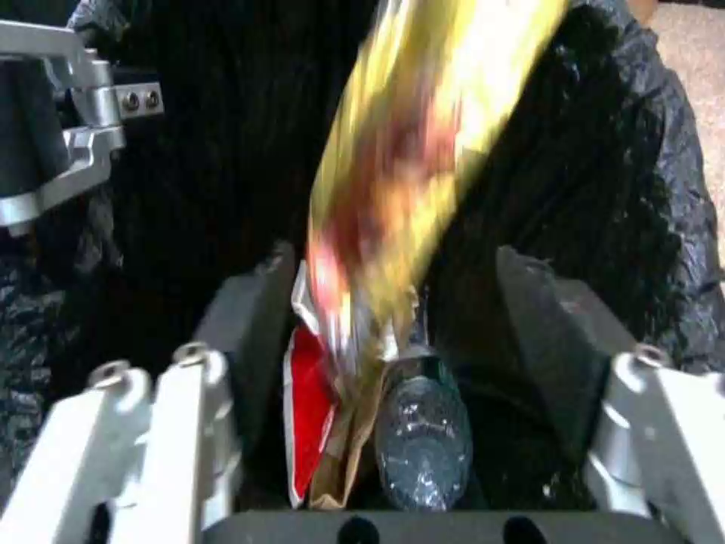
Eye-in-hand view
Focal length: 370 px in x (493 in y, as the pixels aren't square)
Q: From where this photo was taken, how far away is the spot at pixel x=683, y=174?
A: approximately 141 mm
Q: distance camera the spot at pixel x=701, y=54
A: approximately 688 mm
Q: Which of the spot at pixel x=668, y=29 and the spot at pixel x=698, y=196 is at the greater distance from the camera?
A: the spot at pixel x=668, y=29
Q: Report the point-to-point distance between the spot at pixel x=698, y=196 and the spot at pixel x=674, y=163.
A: approximately 12 mm
